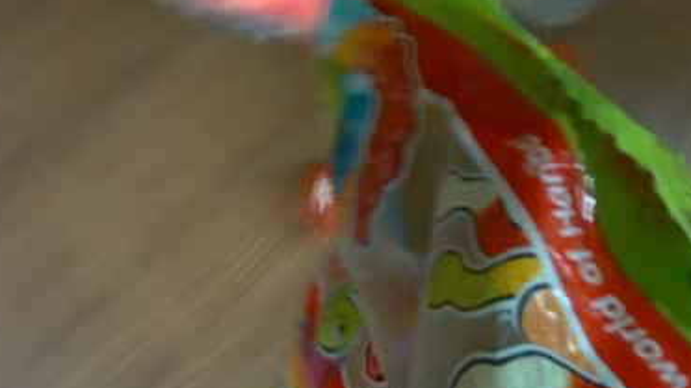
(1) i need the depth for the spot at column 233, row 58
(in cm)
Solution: 27.0 centimetres
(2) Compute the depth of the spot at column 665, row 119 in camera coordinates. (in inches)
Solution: 12.5 inches
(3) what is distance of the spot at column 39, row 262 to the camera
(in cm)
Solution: 24.1 centimetres
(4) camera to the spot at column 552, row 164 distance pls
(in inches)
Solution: 3.0 inches
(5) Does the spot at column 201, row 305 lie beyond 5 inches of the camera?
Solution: yes
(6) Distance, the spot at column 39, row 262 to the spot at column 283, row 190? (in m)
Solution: 0.096 metres
